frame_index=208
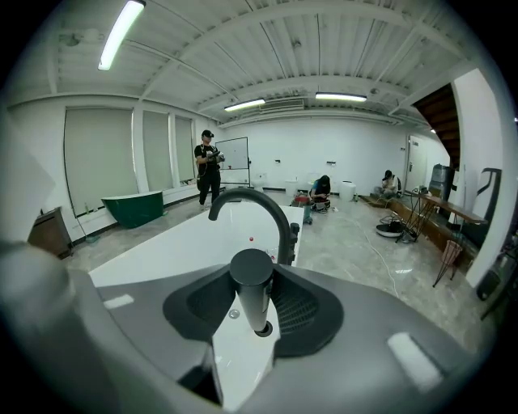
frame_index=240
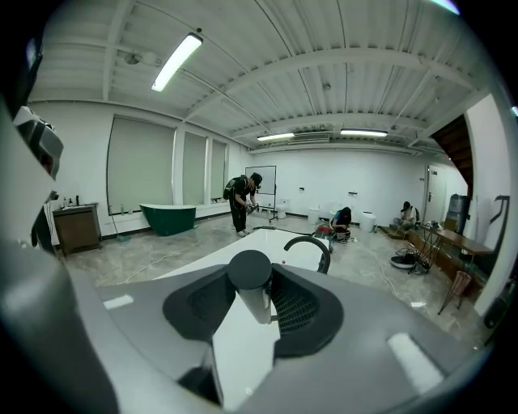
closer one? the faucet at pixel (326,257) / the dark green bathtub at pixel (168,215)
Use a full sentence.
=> Between the faucet at pixel (326,257) and the dark green bathtub at pixel (168,215), the one that comes first in depth is the faucet.
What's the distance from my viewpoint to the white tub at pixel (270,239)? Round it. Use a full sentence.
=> Looking through the camera, the white tub at pixel (270,239) is about 5 feet away.
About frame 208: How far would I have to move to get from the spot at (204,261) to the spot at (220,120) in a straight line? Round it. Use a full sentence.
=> Measured in 3D, the distance from the spot at (204,261) to the spot at (220,120) is 16 feet.
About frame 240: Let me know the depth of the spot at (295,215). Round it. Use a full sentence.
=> Relative to the camera, the spot at (295,215) sits at a depth of 15 feet.
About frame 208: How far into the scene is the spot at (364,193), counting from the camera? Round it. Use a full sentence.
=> The camera's distance to the spot at (364,193) comes out to 11 feet.
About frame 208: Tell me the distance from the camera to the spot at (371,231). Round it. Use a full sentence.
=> From where the picture was taken, the spot at (371,231) is about 5 feet away.
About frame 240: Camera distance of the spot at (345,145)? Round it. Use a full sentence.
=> The image puts the spot at (345,145) at a depth of 10 feet.
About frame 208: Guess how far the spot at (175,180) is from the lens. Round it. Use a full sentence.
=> The z-distance from the camera to the spot at (175,180) is 10 feet.
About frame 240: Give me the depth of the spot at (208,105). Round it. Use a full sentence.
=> The range from the camera to the spot at (208,105) is 7 feet.
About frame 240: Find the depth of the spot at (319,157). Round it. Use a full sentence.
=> The range from the camera to the spot at (319,157) is 13 feet.
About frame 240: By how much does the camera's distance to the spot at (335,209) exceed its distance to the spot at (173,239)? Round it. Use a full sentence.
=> Along the depth axis, the spot at (335,209) lies beyond the spot at (173,239) by 5 feet.
